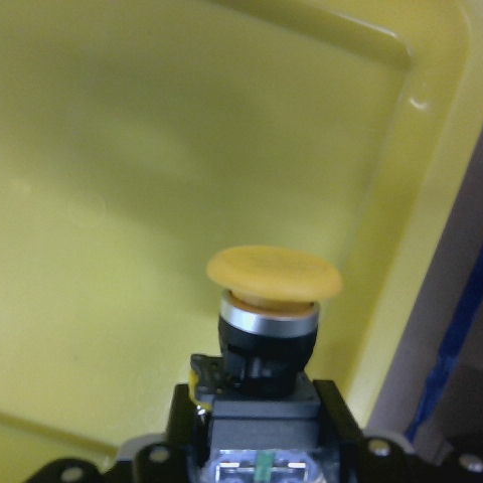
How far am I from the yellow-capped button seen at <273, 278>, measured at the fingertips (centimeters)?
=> Something like 5.2 centimeters.
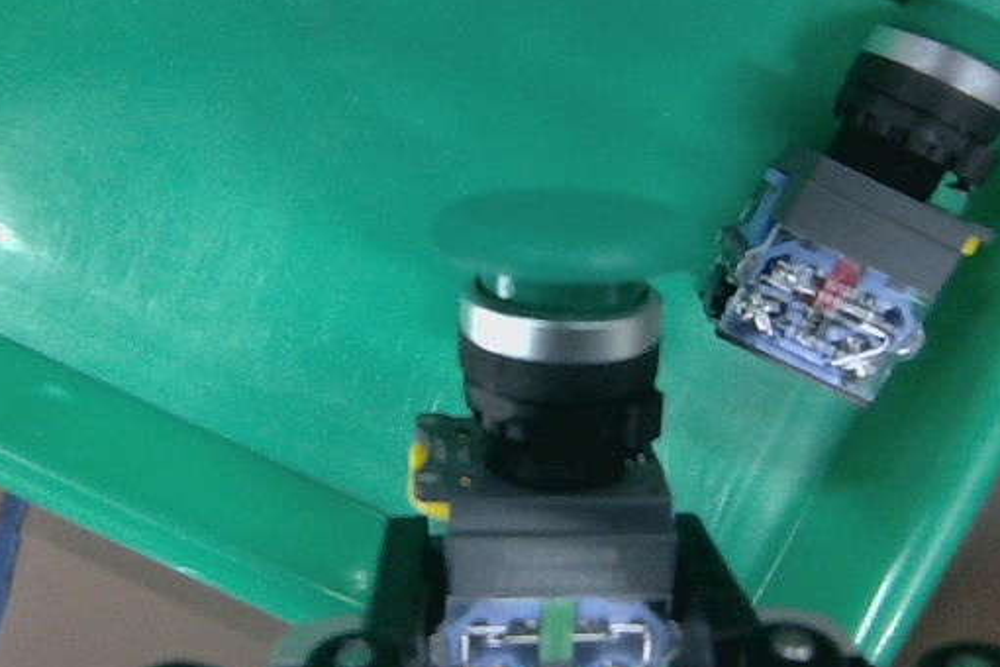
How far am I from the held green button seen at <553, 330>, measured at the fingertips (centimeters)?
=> Something like 5.2 centimeters.
